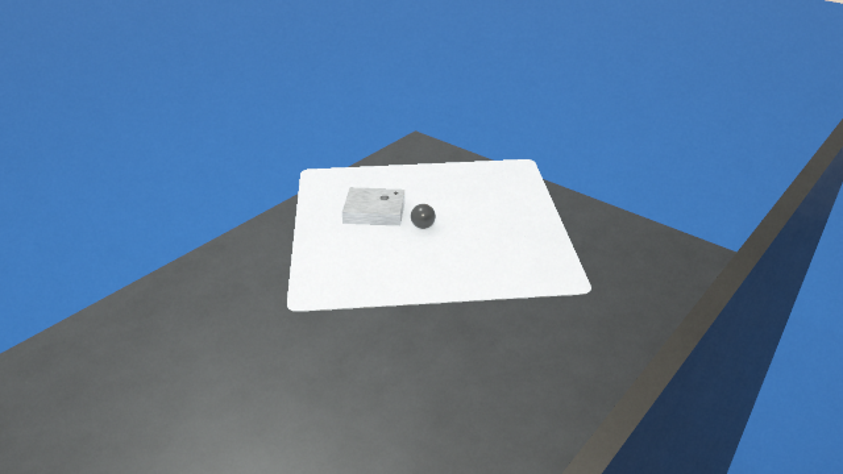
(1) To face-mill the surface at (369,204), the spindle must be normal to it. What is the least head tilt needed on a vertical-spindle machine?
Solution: Roughly 0°.
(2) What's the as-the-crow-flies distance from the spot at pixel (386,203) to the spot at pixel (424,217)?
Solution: Roughly 86 mm.
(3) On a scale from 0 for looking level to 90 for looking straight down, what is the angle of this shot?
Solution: Roughly 35°.
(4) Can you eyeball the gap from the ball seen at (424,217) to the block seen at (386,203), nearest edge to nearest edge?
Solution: Roughly 17 mm.
